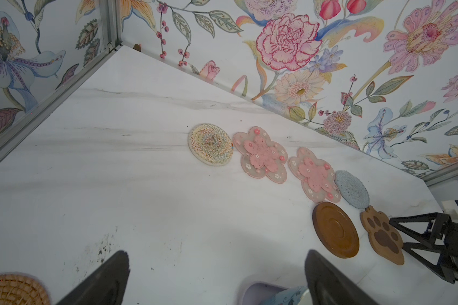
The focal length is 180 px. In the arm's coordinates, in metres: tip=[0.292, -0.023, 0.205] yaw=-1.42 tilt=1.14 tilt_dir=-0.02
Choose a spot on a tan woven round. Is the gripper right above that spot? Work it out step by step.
Tan woven round: pixel (5, 299)
Going straight down, the gripper lands at: (166, 289)
Offset right in the image ≈ -0.162 m
Offset up in the image ≈ -0.010 m
Image right, in the arm's axes = (cos(yaw), sin(yaw)) = (cos(-1.42), sin(-1.42)) = (0.150, -0.989)
Image up, in the arm's axes = (-sin(yaw), cos(yaw)) = (0.989, 0.150)
Move = offset right × image right + offset up × image up = -0.162 × (0.150, -0.989) + (-0.010) × (0.989, 0.150) = (-0.034, 0.159) m
Target = tip + move = (0.292, -0.023) + (-0.034, 0.159) = (0.258, 0.136) m
Distance to move = √((-0.034)² + 0.159²) = 0.163 m
Lined up (within 0.02 m)? 0.163 ≥ 0.02, so no
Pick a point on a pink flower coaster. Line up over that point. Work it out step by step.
Pink flower coaster: pixel (263, 154)
Going straight down, the gripper lands at: (166, 289)
Offset right in the image ≈ 0.193 m
Offset up in the image ≈ 0.255 m
Image right, in the arm's axes = (cos(yaw), sin(yaw)) = (cos(-1.42), sin(-1.42)) = (0.150, -0.989)
Image up, in the arm's axes = (-sin(yaw), cos(yaw)) = (0.989, 0.150)
Move = offset right × image right + offset up × image up = 0.193 × (0.150, -0.989) + 0.255 × (0.989, 0.150) = (0.281, -0.153) m
Target = tip + move = (0.292, -0.023) + (0.281, -0.153) = (0.573, -0.176) m
Distance to move = √(0.281² + (-0.153)²) = 0.320 m
Lined up before the move (within 0.02 m)? 0.320 ≥ 0.02, so no
